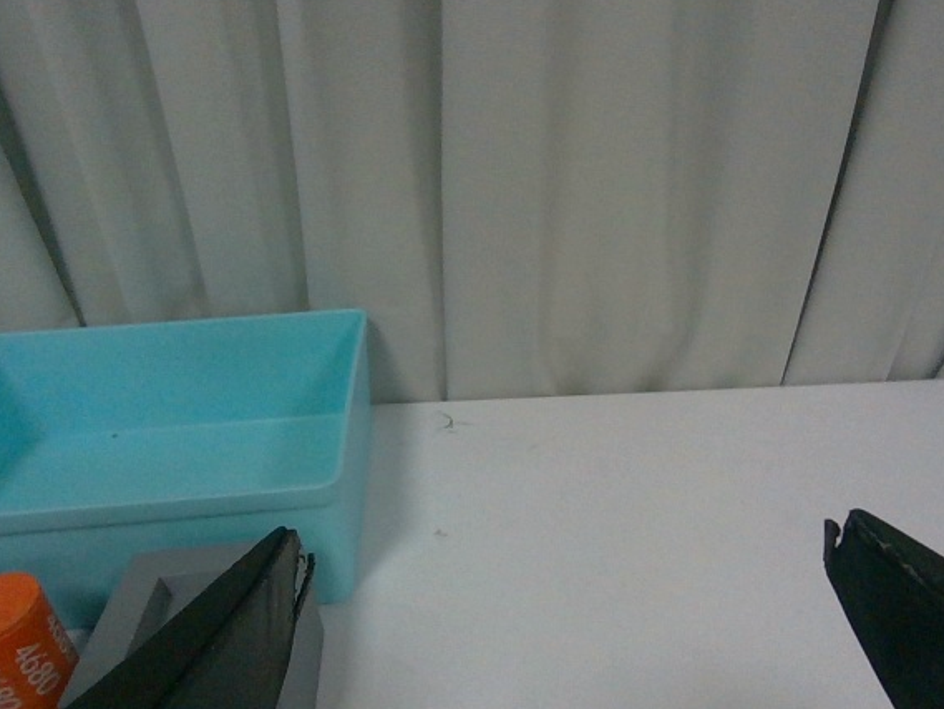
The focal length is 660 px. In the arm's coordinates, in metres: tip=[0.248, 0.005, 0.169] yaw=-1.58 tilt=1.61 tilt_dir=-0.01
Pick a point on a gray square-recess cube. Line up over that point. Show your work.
Gray square-recess cube: at (160, 585)
Where the gripper would land: below the picture
Error right in the picture ≈ -0.181 m
Error up in the picture ≈ 0.170 m
Picture right, in the arm's axes = (cos(yaw), sin(yaw)) = (cos(-1.58), sin(-1.58)) = (-0.009, -1.000)
Picture up, in the arm's axes = (-sin(yaw), cos(yaw)) = (1.000, -0.009)
Move = error right * picture right + error up * picture up = -0.181 * (-0.009, -1.000) + 0.170 * (1.000, -0.009) = (0.172, 0.179) m
Target = tip + move = (0.248, 0.005) + (0.172, 0.179) = (0.420, 0.184) m
Distance to move = sqrt(0.172^2 + 0.179^2) = 0.248 m
Lined up before moving (within 0.02 m)? 0.248 >= 0.02, so no
